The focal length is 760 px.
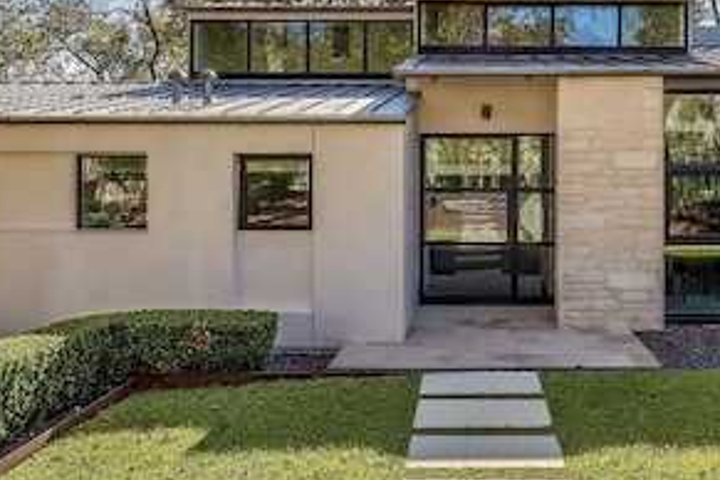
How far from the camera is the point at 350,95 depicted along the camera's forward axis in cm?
1142

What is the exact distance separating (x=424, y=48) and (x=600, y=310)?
5157 millimetres

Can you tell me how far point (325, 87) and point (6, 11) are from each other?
57.1 feet

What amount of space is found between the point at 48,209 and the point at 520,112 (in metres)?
6.43

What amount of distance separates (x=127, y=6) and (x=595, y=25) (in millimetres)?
20819

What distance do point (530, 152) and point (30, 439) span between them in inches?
287

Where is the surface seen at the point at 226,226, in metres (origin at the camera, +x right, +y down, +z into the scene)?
(-1.58, -0.20, 9.86)

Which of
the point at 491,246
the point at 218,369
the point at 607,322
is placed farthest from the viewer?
the point at 491,246

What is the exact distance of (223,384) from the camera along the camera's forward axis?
26.3 ft

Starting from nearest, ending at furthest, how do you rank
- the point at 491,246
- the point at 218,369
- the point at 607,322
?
1. the point at 218,369
2. the point at 607,322
3. the point at 491,246

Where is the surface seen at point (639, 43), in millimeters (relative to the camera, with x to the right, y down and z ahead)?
(4485, -3150, 11480)

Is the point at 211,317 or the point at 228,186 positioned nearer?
the point at 211,317

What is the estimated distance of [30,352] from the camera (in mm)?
7151

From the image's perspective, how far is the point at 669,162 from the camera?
31.3ft

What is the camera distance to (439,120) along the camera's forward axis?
11354 mm

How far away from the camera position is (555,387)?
7.33 m

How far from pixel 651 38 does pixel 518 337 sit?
218 inches

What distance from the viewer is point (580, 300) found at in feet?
32.0

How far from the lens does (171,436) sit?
21.4ft

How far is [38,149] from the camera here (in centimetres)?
1013

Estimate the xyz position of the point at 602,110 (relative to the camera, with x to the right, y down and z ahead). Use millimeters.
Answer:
(3171, -1692, 9493)

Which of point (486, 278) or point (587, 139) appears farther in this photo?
point (486, 278)

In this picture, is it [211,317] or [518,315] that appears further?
[518,315]
